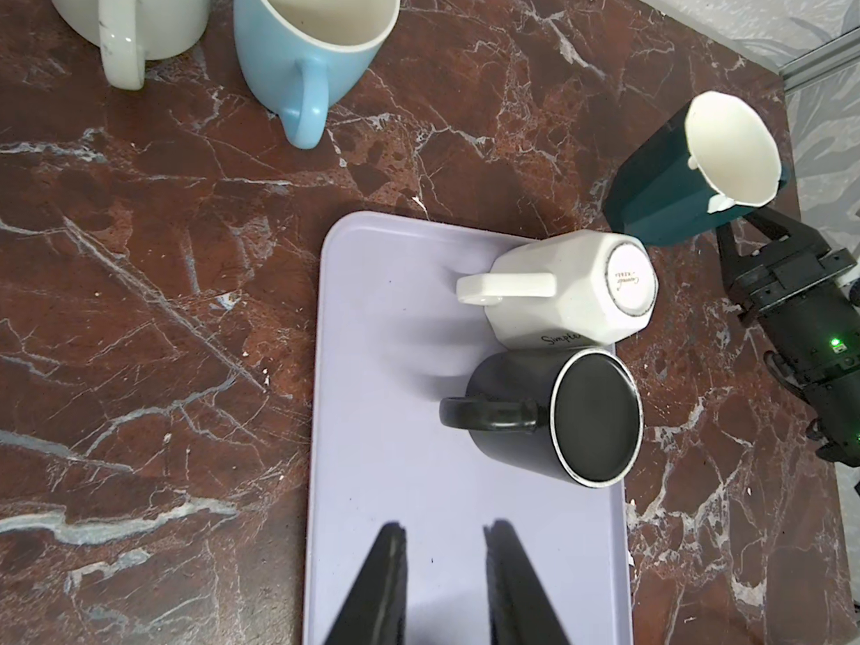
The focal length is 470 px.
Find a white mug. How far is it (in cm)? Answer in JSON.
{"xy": [568, 290], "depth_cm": 30.4}
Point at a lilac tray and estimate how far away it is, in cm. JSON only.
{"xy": [401, 345], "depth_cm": 33.9}
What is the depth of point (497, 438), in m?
0.325
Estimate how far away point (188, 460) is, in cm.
26.9
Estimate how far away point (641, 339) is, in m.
0.468
